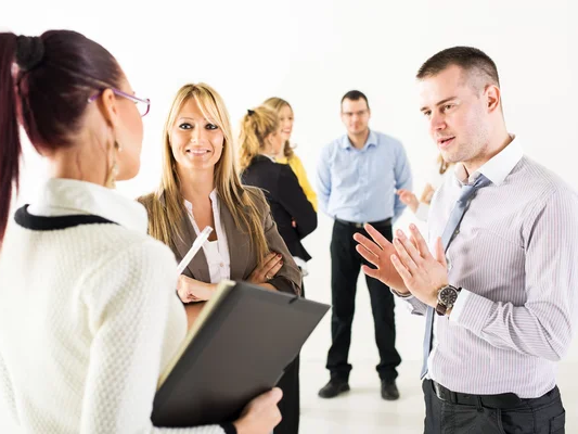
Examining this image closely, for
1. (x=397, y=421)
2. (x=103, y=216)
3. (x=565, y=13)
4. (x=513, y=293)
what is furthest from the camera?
(x=565, y=13)

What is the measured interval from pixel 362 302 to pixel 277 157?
5.43ft

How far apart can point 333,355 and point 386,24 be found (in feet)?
8.80

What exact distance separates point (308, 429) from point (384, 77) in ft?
9.42

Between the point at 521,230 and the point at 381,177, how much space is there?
2.91m

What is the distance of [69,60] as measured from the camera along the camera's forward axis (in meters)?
0.93

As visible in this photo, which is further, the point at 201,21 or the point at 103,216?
the point at 201,21

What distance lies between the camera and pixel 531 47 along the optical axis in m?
4.82

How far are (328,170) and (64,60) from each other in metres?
3.80

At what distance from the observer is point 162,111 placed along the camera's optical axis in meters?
5.27

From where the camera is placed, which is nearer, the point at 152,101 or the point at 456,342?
the point at 456,342

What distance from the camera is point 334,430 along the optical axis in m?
3.56

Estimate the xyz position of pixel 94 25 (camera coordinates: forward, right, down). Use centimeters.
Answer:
(520, -166, -164)

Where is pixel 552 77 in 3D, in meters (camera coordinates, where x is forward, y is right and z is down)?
(4.83, 2.08, -1.10)

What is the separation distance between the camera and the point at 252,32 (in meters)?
5.14

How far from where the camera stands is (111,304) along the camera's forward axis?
832 mm

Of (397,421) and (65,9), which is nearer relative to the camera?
(397,421)

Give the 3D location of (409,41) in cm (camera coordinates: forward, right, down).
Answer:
(496, 98, -142)

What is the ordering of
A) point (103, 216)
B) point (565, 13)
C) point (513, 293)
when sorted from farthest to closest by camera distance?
point (565, 13), point (513, 293), point (103, 216)

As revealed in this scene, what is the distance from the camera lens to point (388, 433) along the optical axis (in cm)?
349

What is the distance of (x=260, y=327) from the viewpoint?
97 centimetres

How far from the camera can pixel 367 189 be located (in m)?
4.44

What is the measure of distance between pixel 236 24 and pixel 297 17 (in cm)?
52
